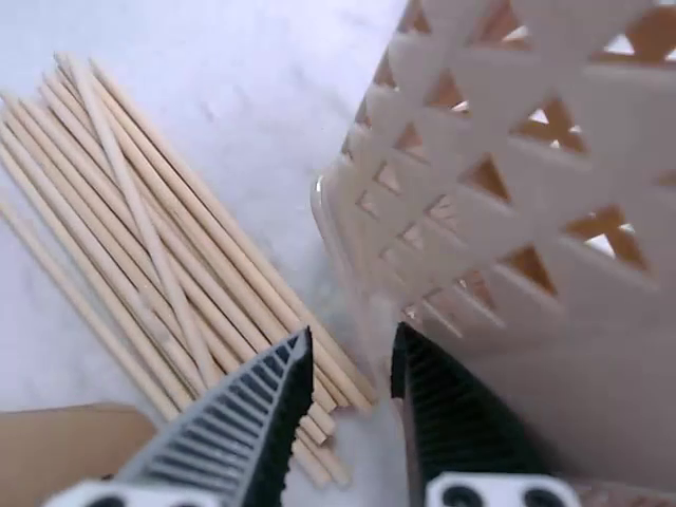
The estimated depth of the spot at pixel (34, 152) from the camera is 0.22 m.
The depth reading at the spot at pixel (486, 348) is 0.11 m.
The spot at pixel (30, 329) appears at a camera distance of 0.20 m.
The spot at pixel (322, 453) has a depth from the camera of 0.17 m.
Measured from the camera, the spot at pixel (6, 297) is 0.21 m away.
